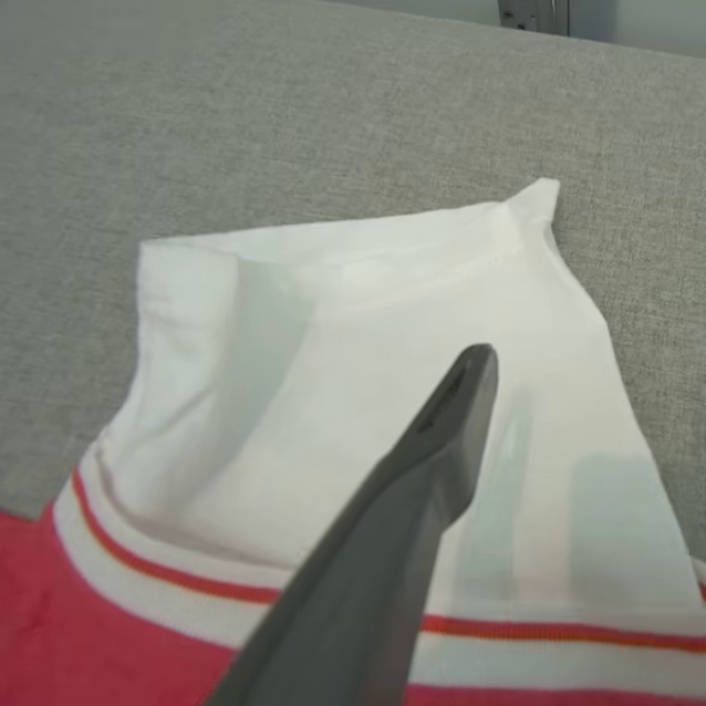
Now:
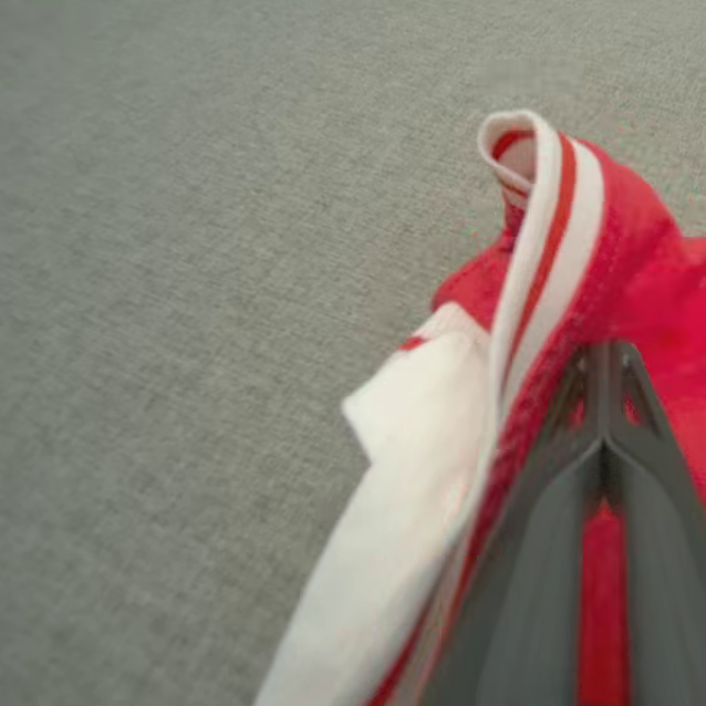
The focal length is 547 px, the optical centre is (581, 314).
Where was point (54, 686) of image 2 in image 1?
out of view
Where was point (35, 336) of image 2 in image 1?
out of view
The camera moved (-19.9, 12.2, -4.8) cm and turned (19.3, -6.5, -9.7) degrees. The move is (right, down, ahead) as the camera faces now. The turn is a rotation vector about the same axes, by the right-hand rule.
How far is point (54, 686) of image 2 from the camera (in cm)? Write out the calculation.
In image 1: out of view, so can't triangulate
Depth ≈ 8.6 cm
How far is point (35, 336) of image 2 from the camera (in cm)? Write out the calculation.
In image 1: out of view, so can't triangulate
Depth ≈ 12.4 cm
